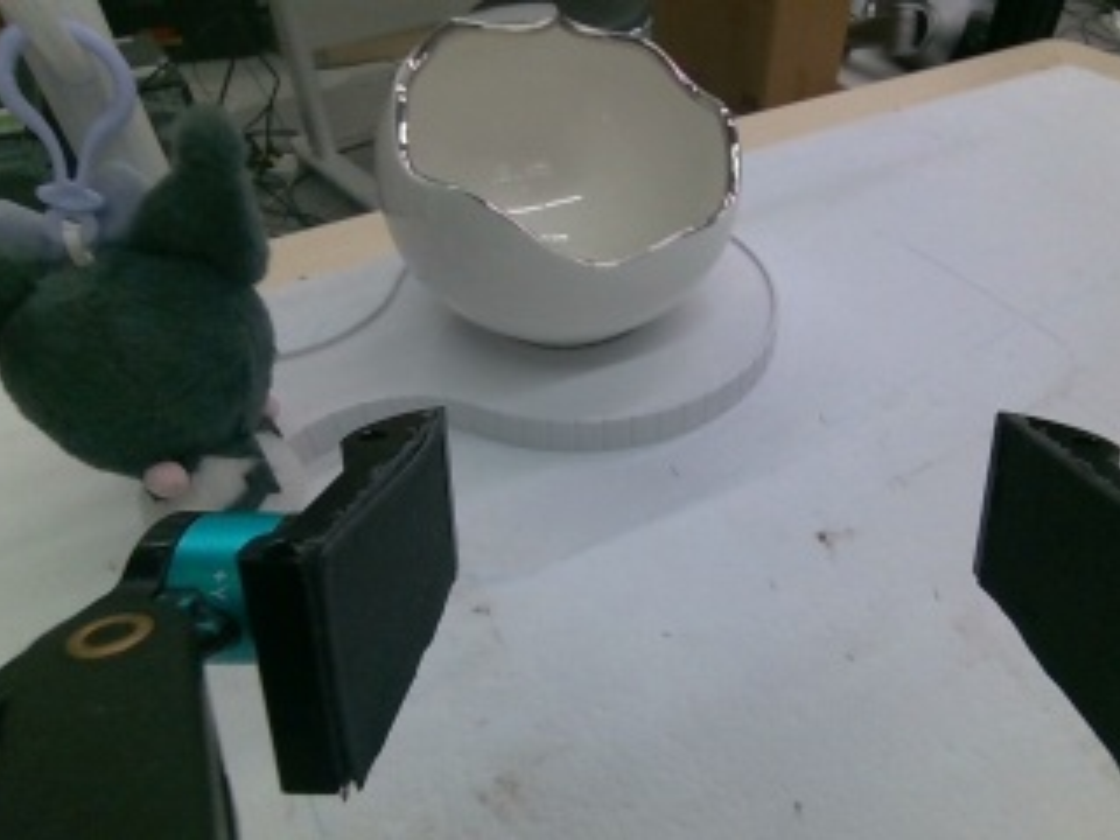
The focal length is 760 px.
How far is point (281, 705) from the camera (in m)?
0.069
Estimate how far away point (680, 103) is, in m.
0.306
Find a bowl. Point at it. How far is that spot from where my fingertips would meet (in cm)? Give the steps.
Where the fingertips would meet: at (713, 463), depth ≈ 11.2 cm
Bowl: at (558, 183), depth ≈ 33.3 cm
Ahead = object depth − fingertip depth = 33.3 − 11.2 = 22.1 cm
Right of the fingertips ≈ -4.7 cm
Down from the fingertips ≈ -11.0 cm
Total distance = √(ahead² + right² + down²) = √(22.1² + (-4.7)² + (-11.0)²) = 25.1 cm
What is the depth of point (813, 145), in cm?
48.5
